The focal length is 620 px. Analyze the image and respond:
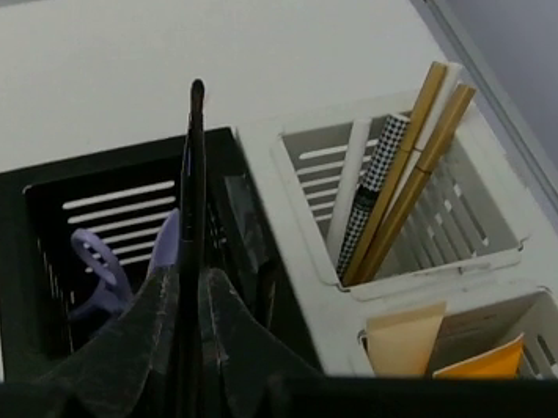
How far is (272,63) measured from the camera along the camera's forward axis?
1.524 feet

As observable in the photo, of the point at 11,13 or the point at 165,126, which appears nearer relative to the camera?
the point at 165,126

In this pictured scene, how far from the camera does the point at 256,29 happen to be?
0.48 m

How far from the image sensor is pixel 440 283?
236mm

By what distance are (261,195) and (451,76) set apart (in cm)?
9.6

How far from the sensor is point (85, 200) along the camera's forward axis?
0.848ft

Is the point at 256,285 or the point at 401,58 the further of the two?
the point at 401,58

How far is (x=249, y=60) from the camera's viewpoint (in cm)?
46.4

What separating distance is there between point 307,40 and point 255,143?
0.797 ft

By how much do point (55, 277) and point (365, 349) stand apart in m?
0.13

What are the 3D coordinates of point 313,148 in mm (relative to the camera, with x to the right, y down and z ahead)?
(15, -27, 282)

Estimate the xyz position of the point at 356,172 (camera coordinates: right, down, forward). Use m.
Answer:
(0.033, -0.016, 0.280)

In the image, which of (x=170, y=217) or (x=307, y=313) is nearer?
(x=307, y=313)

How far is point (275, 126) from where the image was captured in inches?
10.58

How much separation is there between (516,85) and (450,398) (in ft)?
1.68

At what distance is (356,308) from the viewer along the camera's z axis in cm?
22.6

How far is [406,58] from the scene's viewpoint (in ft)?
1.57
